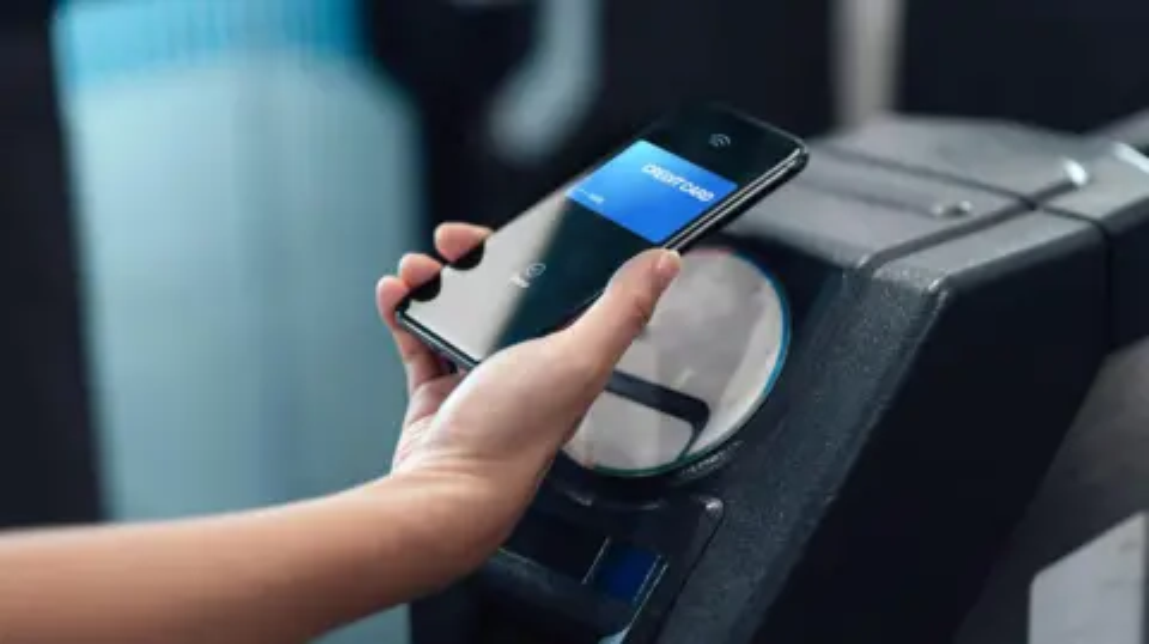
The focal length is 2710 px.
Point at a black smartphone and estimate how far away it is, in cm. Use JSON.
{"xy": [599, 231], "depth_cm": 90.3}
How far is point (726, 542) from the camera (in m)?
0.876
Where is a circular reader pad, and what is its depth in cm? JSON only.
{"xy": [690, 369], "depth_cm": 91.5}
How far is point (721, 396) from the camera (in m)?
0.904
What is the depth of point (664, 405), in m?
0.912
